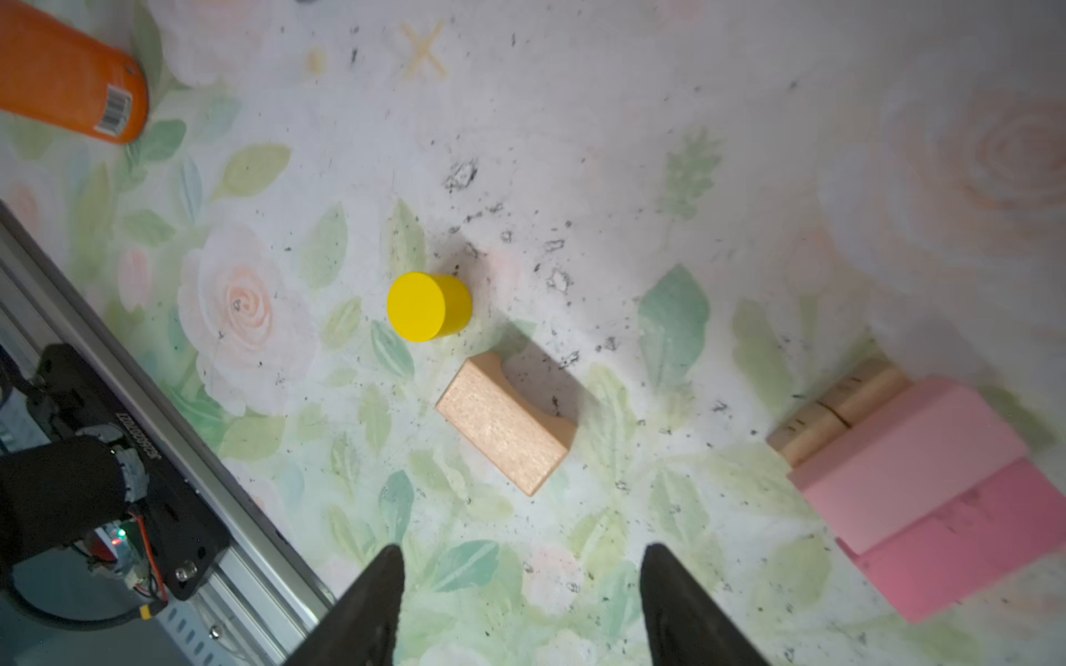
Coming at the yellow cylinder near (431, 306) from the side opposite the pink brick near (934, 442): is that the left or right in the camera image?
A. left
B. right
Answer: A
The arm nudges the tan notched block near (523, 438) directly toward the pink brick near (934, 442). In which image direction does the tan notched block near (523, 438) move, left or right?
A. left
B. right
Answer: B
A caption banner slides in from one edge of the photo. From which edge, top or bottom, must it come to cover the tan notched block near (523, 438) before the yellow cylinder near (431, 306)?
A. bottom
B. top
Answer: A
